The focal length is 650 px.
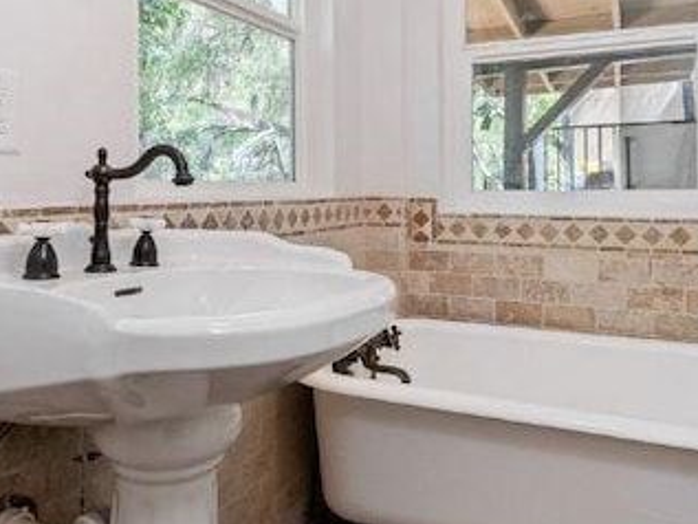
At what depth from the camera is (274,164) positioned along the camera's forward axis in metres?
2.13

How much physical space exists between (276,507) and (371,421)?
18.5 inches

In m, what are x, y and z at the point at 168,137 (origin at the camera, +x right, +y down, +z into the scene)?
(-0.47, -0.33, 1.66)

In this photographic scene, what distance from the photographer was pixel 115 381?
78 cm

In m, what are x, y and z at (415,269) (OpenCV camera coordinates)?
(0.25, 0.02, 2.55)

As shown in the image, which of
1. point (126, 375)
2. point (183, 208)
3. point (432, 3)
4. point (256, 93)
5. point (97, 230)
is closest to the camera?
point (126, 375)

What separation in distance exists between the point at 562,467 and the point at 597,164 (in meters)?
1.17

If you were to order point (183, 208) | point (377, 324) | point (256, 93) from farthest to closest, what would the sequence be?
1. point (256, 93)
2. point (183, 208)
3. point (377, 324)

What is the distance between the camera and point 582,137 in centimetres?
234

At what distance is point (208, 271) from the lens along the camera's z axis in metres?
1.27

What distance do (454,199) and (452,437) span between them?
1087mm

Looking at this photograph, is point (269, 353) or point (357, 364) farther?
point (357, 364)

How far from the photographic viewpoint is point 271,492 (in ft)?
6.49

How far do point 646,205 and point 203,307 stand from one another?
166 centimetres

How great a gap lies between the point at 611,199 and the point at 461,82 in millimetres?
705

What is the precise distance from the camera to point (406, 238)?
8.35 feet

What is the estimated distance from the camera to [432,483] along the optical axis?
5.69ft

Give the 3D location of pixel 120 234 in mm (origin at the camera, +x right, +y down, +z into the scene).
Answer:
(-456, -58, 1276)

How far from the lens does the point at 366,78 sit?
2.49 metres

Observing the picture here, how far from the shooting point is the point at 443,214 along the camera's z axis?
98.2 inches

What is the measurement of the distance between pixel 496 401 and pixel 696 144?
1239 millimetres

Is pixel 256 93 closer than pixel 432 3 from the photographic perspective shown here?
Yes
